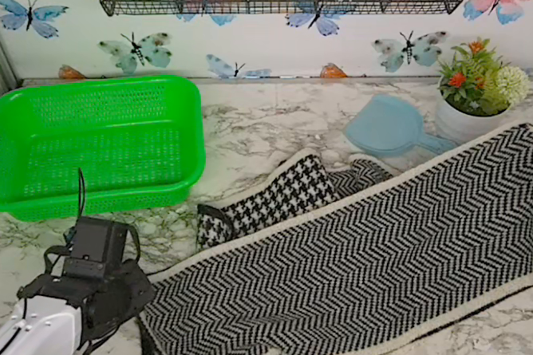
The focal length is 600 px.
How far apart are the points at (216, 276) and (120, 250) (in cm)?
21.8
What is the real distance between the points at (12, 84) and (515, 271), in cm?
101.1
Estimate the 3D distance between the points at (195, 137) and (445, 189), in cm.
42.0
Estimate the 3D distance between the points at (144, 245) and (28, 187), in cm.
24.9
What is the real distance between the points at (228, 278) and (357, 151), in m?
0.36
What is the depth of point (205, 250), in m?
0.94
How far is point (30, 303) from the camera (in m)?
0.60
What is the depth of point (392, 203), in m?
0.92
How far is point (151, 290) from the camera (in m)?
0.80
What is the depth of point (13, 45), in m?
1.19
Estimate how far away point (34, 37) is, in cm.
118.3
